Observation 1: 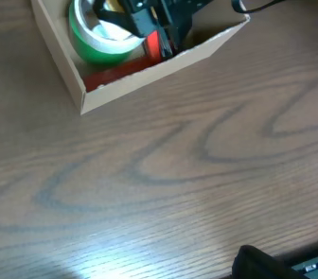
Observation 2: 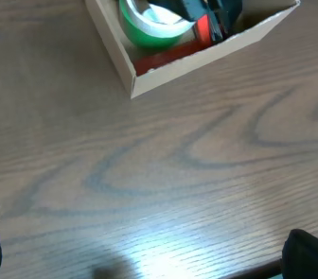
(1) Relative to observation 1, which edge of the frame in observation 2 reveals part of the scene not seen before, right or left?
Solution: left
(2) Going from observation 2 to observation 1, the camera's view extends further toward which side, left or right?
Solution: right
